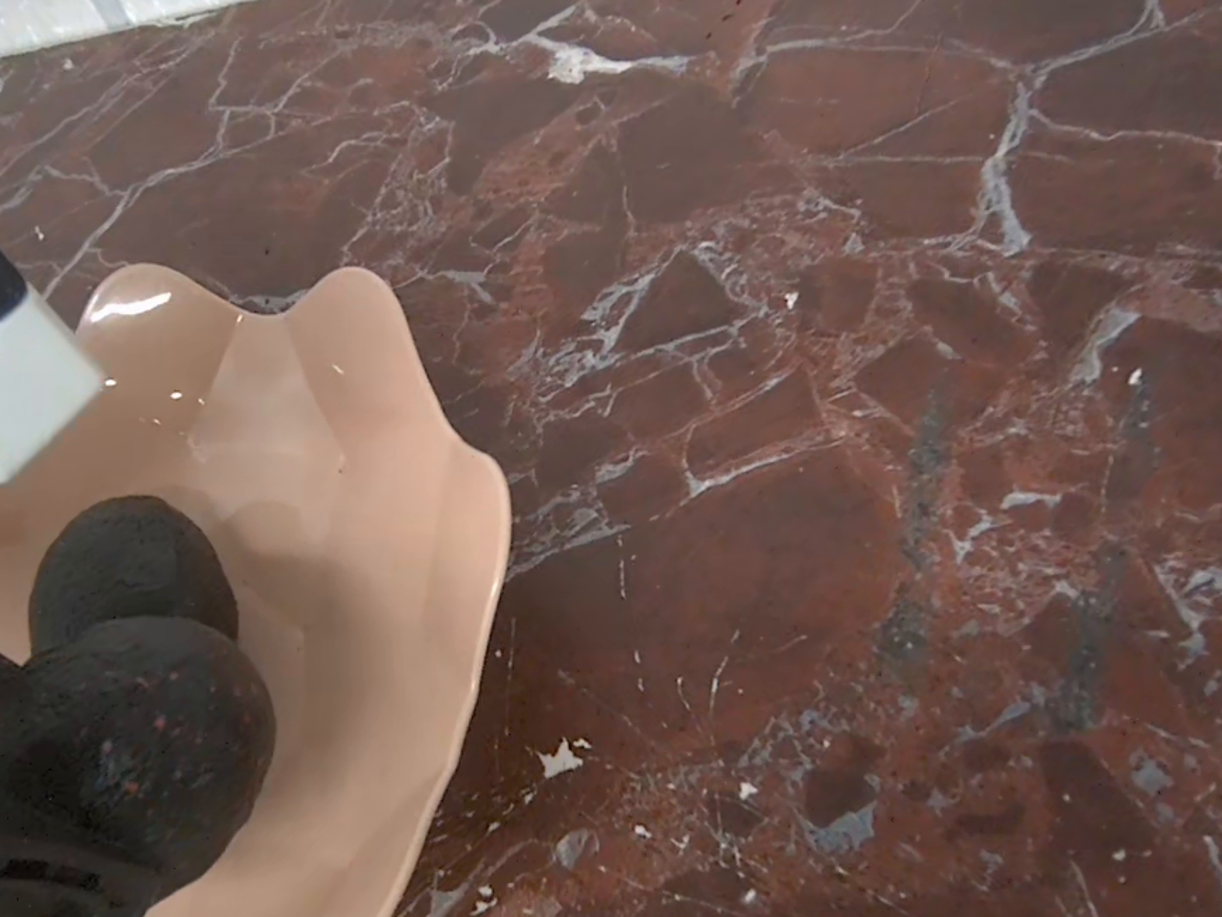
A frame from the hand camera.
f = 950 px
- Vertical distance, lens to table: 26.2 centimetres
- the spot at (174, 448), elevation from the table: 2.7 centimetres
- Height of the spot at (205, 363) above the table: 4.5 centimetres
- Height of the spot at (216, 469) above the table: 2.1 centimetres
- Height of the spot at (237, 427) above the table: 3.0 centimetres
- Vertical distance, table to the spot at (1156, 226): 0.0 centimetres
